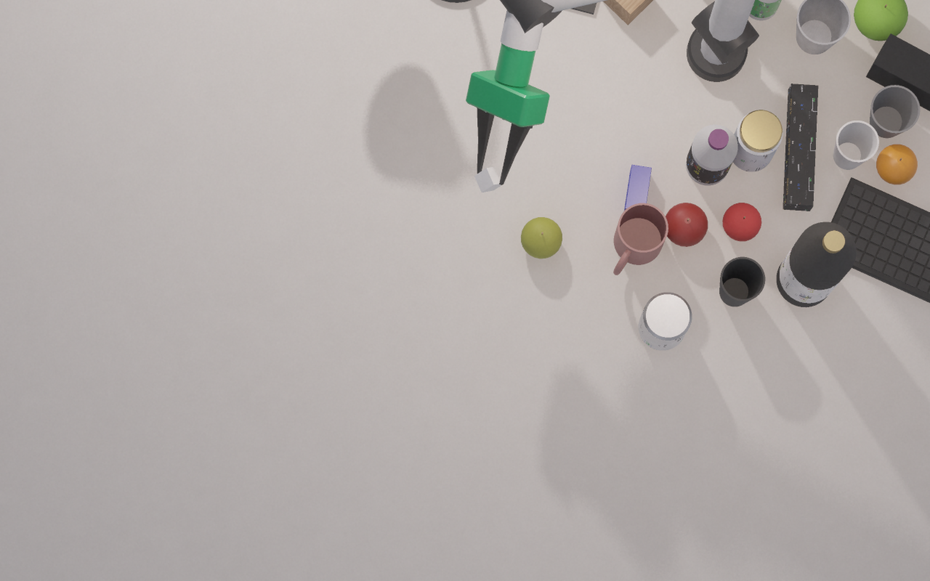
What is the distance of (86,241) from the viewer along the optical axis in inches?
149.72

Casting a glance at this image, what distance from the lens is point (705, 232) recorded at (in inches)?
148.26

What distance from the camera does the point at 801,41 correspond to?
3810mm

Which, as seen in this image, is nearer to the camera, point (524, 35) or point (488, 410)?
point (524, 35)

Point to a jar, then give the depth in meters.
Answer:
[757, 140], 3.689 meters

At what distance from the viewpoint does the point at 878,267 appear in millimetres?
3780

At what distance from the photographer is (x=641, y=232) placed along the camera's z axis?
3.802 m

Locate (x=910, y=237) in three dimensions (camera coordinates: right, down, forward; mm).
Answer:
(693, -83, 3791)

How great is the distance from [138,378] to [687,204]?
889 mm

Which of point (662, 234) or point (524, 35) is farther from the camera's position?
point (662, 234)

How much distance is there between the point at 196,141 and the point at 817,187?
38.45 inches

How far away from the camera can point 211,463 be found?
374.3cm

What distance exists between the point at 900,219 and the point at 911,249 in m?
0.050

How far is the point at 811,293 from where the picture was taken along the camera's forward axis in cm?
366.7

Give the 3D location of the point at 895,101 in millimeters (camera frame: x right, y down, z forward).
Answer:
(673, -296, 3813)

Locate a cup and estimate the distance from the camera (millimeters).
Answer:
(894, 111), 3836 millimeters

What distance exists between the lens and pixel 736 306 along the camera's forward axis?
12.417 ft

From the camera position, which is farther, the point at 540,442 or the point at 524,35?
the point at 540,442

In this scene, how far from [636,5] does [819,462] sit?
2.505ft
